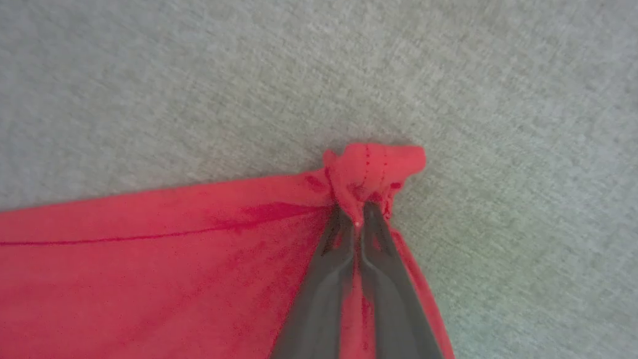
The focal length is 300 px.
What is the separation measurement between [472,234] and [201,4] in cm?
10.0

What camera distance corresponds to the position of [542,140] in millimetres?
83

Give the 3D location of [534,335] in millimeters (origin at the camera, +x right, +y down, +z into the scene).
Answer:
(72, 53, 95)

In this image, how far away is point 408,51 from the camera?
0.265 ft

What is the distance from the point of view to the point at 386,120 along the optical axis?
85 millimetres

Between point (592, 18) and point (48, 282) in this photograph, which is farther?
point (48, 282)

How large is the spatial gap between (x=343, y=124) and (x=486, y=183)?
0.046m

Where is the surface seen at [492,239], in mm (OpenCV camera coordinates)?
(54, 18, 90)

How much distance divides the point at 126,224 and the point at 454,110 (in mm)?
101

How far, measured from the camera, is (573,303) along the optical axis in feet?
0.302

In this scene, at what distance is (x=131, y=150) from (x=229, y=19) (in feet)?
0.153

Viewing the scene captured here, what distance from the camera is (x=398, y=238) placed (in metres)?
0.090

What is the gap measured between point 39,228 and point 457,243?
0.126 m

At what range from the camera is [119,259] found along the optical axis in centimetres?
9.6

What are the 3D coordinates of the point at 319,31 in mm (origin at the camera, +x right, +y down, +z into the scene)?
(0, -39, 82)

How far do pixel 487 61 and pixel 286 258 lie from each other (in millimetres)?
81

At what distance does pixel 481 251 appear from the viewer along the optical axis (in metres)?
0.091

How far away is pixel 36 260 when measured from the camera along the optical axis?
0.318 feet

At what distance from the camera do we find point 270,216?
0.092 meters
